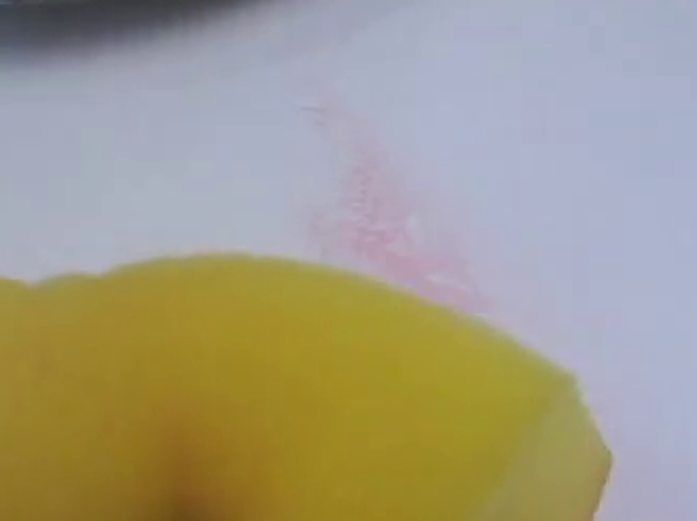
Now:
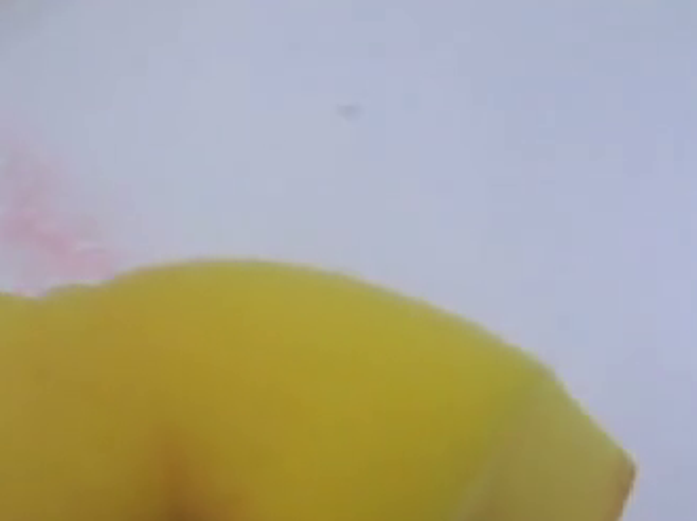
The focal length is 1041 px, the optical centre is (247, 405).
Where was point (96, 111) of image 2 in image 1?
[494, 116]
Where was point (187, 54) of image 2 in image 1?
[619, 73]
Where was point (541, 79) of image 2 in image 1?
out of view
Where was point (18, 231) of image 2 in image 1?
[375, 237]
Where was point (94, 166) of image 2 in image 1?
[481, 181]
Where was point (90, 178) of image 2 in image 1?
[473, 195]
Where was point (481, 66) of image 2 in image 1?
out of view
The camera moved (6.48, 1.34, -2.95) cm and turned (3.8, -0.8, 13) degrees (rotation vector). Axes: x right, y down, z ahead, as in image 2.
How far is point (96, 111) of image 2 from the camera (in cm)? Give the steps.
In image 1: (494, 116)
Lens distortion: small
With the camera's turn undone = (494, 116) rotated by (-3.8, 0.8, -13) degrees = (442, 139)
Parallax in x = 442 - 96 = 346 px
Pixels from centre = 442 - 247 = 195 px
Depth = (focal length * move right - pixels from centre * move ahead) / parallax = (1041 * 6.48 - 195 * (-2.95)) / 346 = (6745.68 - (-575.25)) / 346 = 7320.93 / 346 = 21.2 cm
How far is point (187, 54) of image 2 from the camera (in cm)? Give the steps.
In image 1: (619, 73)
Lens distortion: small
With the camera's turn undone = (619, 73) rotated by (-3.8, 0.8, -13) degrees = (552, 71)
Parallax in x = 552 - 187 = 365 px
Pixels from centre = 552 - 247 = 305 px
Depth = (focal length * move right - pixels from centre * move ahead) / parallax = (1041 * 6.48 - 305 * (-2.95)) / 365 = (6745.68 - (-899.75)) / 365 = 7645.43 / 365 = 20.9 cm
